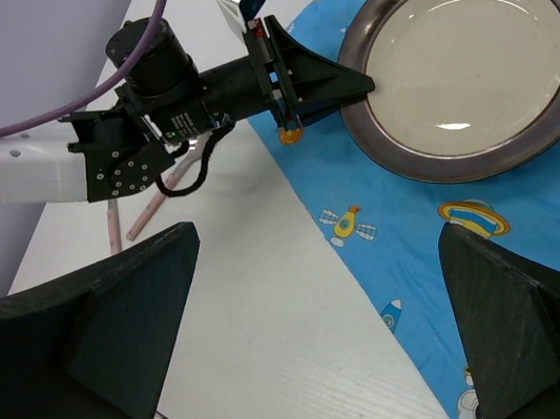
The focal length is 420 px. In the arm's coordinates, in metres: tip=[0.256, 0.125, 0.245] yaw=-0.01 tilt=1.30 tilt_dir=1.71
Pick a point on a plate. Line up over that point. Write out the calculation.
Plate: at (478, 58)
Where the gripper would land: (462, 297)
Error right in the image ~ 0.050 m
Error up in the image ~ 0.193 m
Image right, in the arm's axes = (cos(yaw), sin(yaw)) = (cos(-0.01), sin(-0.01)) = (1.000, -0.010)
Image up, in the arm's axes = (-sin(yaw), cos(yaw)) = (0.010, 1.000)
Move = error right * image right + error up * image up = 0.050 * (1.000, -0.010) + 0.193 * (0.010, 1.000) = (0.052, 0.193) m
Goal = tip + move = (0.256, 0.125) + (0.052, 0.193) = (0.308, 0.318) m
Length of the move = sqrt(0.052**2 + 0.193**2) = 0.200 m
Already lined up (within 0.02 m)? 0.200 >= 0.02, so no
